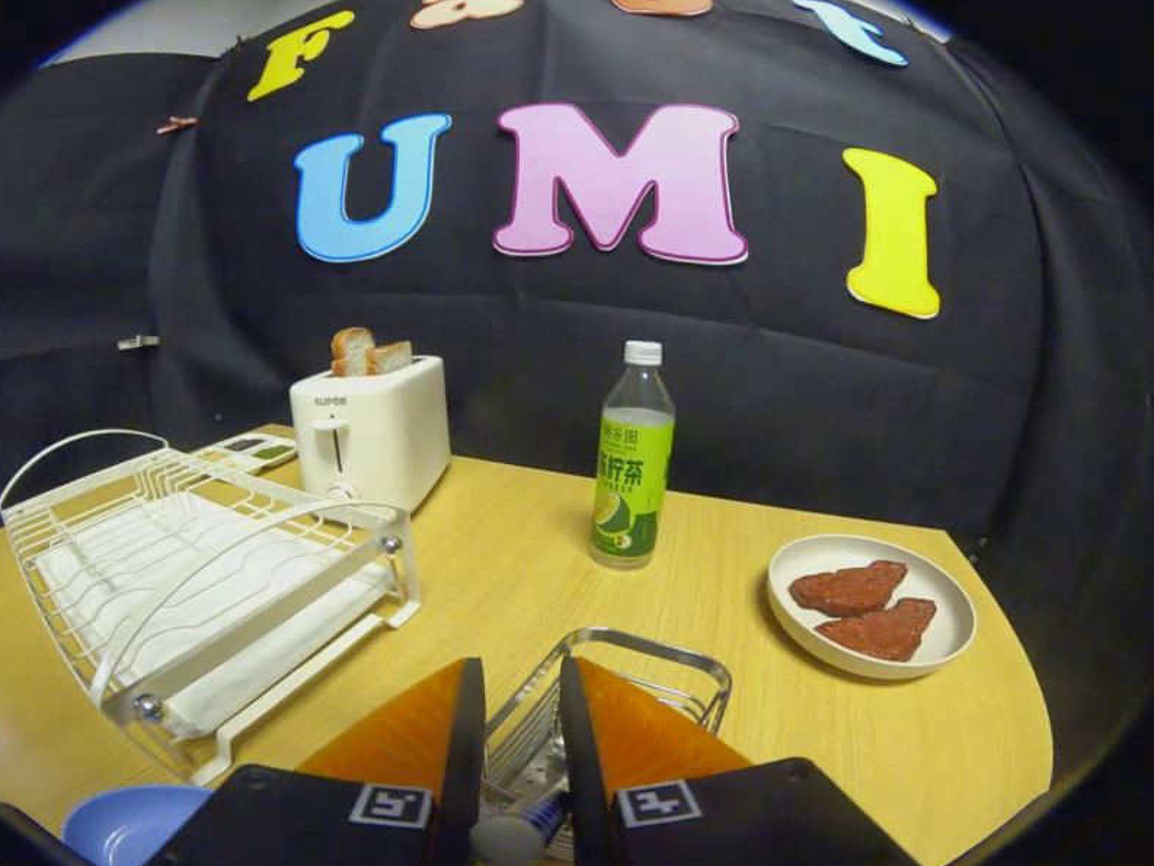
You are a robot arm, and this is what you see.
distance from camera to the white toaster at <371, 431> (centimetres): 41.0
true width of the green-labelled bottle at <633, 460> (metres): 0.055
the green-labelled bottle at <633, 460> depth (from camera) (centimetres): 35.2
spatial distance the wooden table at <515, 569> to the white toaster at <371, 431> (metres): 0.189
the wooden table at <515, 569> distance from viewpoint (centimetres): 40.0
